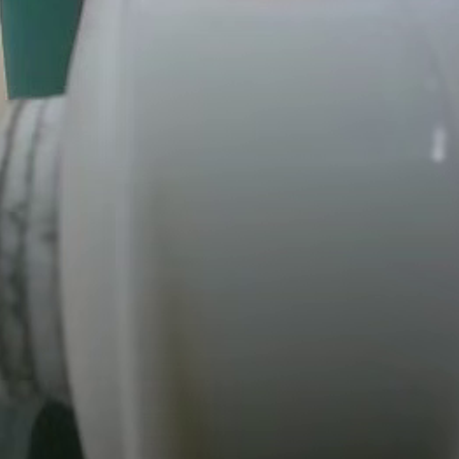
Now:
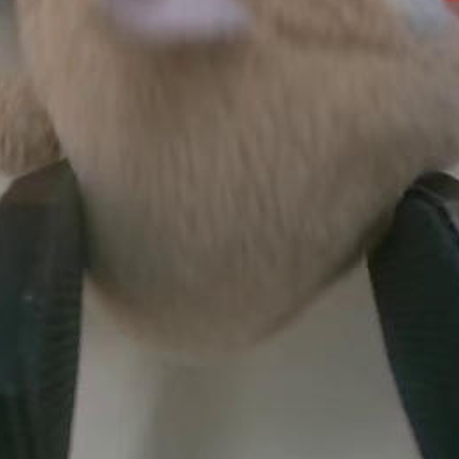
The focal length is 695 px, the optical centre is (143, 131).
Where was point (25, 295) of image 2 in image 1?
on the gripper
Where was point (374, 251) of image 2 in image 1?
on the gripper
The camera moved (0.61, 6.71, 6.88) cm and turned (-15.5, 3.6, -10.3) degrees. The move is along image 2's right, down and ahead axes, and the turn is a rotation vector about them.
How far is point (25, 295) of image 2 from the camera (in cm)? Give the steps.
Match in image 1: it moves with the camera, so can't triangulate
Estimated depth ≈ 6.7 cm
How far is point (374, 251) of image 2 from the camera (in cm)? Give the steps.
Match in image 1: it moves with the camera, so can't triangulate
Estimated depth ≈ 8.8 cm
